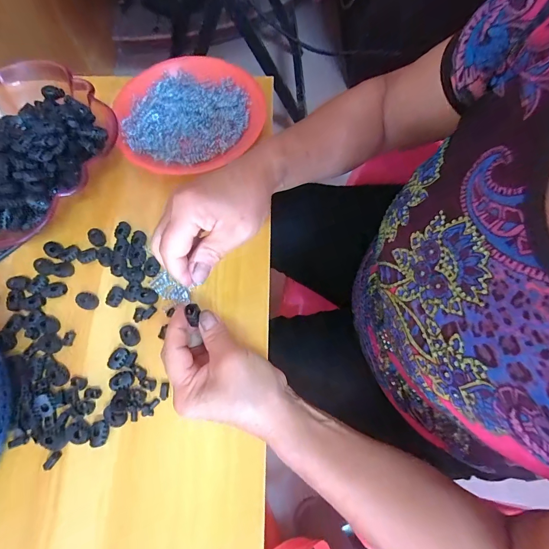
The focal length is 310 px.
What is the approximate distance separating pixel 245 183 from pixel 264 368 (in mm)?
140

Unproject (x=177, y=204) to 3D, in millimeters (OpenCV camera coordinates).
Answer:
(-68, -48, 211)

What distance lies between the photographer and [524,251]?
0.18m

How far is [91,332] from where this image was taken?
0.32 m

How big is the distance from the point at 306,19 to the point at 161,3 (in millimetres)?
561

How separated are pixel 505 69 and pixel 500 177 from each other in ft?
0.25

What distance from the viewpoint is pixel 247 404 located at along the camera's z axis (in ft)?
0.72

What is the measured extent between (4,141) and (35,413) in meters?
0.28

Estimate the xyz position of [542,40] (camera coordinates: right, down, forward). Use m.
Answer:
(0.153, -0.135, 0.184)

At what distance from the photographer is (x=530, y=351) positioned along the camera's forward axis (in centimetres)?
16.9

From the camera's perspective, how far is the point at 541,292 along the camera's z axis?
16.6cm

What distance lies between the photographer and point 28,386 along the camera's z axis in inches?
11.44

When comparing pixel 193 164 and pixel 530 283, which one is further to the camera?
pixel 193 164

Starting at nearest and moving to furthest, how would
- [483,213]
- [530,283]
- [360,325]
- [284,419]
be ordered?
[530,283] < [483,213] < [284,419] < [360,325]

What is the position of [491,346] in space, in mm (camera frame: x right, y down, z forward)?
(123, 41, 186)

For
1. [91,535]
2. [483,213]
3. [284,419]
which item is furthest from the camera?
[91,535]

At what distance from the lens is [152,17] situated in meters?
1.04

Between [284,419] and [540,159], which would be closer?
[540,159]

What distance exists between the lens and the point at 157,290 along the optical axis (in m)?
0.33

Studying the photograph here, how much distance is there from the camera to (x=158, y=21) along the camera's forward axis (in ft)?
3.52

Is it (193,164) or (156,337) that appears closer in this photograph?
(156,337)

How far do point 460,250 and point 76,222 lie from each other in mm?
388

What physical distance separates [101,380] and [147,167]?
24.3 cm
